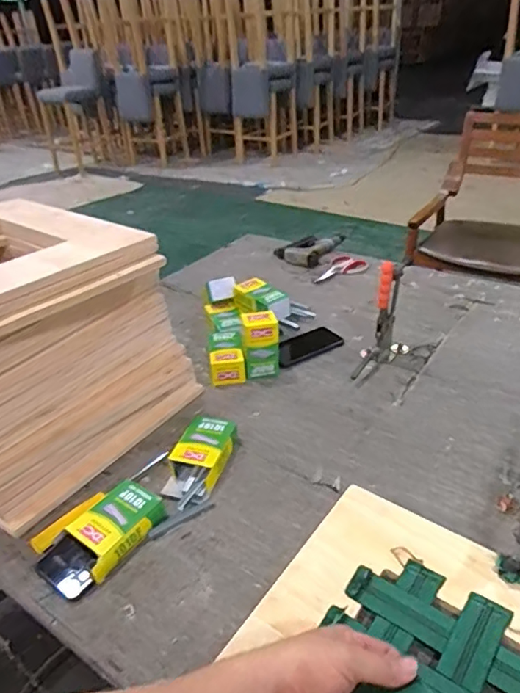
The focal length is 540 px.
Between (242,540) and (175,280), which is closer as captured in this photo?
(242,540)

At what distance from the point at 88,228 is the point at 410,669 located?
30.27 inches

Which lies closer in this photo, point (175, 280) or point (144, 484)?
point (144, 484)

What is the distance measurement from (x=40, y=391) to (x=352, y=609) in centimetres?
50.8

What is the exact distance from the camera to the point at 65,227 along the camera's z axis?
972mm

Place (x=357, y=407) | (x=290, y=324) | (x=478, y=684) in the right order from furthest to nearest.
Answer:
(x=290, y=324), (x=357, y=407), (x=478, y=684)

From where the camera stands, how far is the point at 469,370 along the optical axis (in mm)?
1034

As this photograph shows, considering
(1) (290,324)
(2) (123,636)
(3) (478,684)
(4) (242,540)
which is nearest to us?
(3) (478,684)

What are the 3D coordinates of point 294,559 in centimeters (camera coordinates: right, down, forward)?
(4.3, 26.8, 67.5)

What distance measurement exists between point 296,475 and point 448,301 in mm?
670

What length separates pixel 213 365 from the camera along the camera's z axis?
101.3cm

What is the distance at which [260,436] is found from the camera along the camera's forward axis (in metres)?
0.907

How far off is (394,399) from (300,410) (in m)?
0.170

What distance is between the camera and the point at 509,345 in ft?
3.628

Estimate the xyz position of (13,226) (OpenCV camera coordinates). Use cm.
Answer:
(-44.6, -21.8, 97.2)

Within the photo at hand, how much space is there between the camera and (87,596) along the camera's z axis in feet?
2.182

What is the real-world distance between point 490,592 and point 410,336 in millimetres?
603

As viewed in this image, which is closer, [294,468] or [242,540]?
[242,540]

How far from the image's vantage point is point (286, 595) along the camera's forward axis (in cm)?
63.3

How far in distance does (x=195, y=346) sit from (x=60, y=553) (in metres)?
0.550

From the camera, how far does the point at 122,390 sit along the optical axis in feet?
2.877

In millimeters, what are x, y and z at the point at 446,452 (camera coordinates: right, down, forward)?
(294, 167, 846)

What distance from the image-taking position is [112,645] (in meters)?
0.603
